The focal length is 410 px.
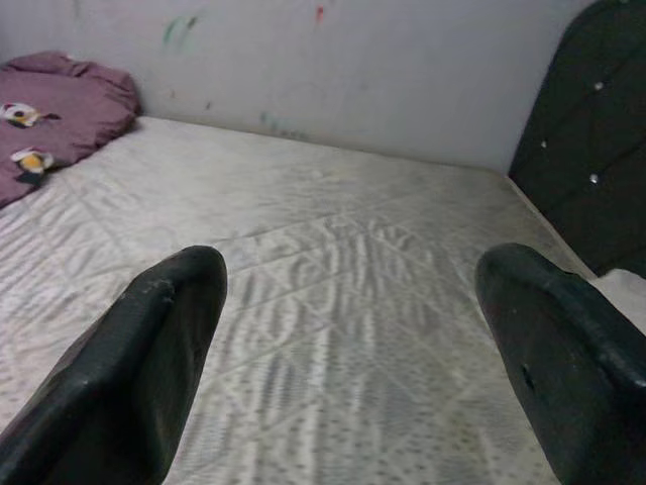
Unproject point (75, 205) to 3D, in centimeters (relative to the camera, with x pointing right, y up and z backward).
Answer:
(-50.5, 7.3, -84.2)

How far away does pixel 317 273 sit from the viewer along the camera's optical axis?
0.755 metres

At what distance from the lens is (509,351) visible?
0.087 m

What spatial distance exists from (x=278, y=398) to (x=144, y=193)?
0.611 m

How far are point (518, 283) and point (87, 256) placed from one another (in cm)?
76.8

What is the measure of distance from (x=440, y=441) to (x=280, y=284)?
349 mm

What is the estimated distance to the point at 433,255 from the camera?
868 mm

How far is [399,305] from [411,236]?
24.9 cm

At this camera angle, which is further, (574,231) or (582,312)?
(574,231)

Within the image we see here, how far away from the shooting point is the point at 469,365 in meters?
0.614

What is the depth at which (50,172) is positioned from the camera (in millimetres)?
948

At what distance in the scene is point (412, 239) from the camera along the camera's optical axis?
91.0 cm

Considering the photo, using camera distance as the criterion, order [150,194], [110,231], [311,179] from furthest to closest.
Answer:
1. [311,179]
2. [150,194]
3. [110,231]

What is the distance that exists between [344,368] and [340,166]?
760 millimetres

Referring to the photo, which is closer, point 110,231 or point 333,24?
point 110,231

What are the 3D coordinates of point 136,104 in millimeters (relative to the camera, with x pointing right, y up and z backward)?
(-596, 439, -1322)

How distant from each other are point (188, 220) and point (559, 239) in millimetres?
873

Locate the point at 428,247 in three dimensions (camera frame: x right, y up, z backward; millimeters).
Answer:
(230, -13, -894)

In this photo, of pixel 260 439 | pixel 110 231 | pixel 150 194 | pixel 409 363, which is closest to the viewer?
pixel 260 439

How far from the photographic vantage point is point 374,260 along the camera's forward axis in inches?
32.23

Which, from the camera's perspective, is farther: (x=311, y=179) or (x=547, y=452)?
(x=311, y=179)

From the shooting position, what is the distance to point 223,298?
10.2 cm

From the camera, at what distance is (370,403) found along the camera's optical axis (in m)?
0.530
